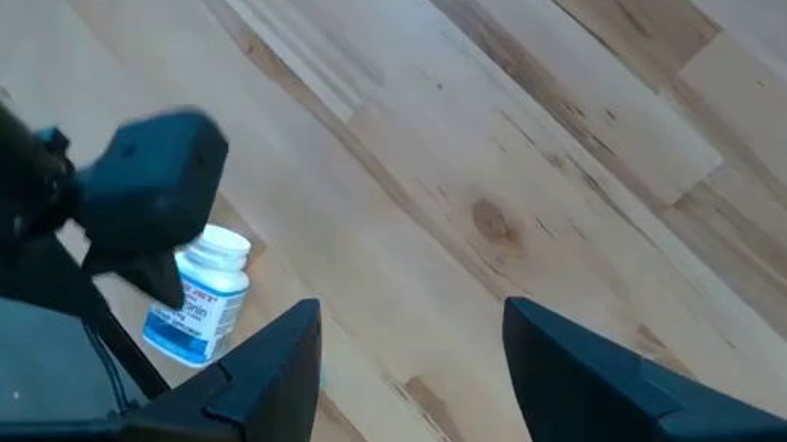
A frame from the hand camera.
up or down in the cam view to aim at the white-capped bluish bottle Down
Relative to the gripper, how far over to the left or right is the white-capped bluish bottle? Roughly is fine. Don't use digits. Left thirteen centimetres
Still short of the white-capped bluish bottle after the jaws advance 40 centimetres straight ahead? No
